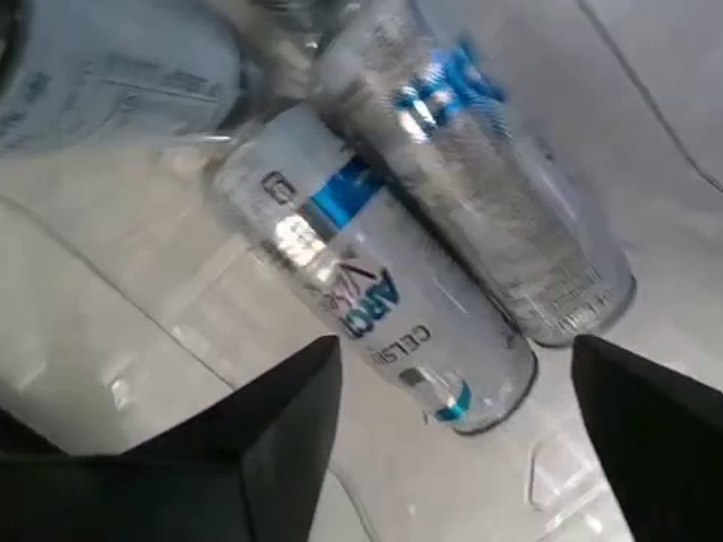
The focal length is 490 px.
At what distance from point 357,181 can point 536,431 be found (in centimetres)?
19.2

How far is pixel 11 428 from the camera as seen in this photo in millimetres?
287

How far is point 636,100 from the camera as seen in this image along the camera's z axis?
8.84 inches

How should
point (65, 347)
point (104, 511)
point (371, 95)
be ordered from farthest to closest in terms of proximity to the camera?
point (65, 347), point (371, 95), point (104, 511)

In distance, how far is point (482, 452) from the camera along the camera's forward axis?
0.927 feet

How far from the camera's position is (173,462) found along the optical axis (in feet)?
0.18

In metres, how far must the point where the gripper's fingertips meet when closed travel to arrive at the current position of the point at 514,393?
0.11

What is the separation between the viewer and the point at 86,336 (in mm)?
271

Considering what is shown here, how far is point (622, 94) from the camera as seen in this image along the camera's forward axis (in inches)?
8.83

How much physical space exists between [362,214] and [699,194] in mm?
186

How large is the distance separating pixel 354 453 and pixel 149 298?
0.463 ft

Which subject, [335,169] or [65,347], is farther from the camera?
[65,347]

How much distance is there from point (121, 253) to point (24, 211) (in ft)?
0.15

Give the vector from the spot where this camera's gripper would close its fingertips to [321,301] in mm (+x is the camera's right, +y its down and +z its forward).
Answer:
(-38, -7, 80)

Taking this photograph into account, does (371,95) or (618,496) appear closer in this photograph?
(618,496)

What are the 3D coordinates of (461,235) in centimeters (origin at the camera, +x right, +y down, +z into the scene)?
(4.0, -1.4, 18.8)

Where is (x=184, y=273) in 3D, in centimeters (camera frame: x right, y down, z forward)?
(-8.9, 0.1, 25.9)

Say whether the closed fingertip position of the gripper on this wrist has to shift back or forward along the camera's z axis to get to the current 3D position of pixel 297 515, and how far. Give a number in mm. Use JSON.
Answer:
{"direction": "back", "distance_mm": 27}

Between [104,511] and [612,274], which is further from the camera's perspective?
[612,274]

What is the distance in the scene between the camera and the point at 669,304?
25.3 cm

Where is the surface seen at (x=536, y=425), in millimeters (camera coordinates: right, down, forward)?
(103, 91, 276)

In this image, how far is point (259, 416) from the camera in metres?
0.07

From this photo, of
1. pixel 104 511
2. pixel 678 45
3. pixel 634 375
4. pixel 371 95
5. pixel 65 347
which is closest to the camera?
pixel 104 511

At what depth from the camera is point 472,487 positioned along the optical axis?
0.29 m

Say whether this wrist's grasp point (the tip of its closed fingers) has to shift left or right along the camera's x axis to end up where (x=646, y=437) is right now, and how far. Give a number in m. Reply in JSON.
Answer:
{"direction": "right", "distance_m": 0.022}

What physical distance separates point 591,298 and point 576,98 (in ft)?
0.34
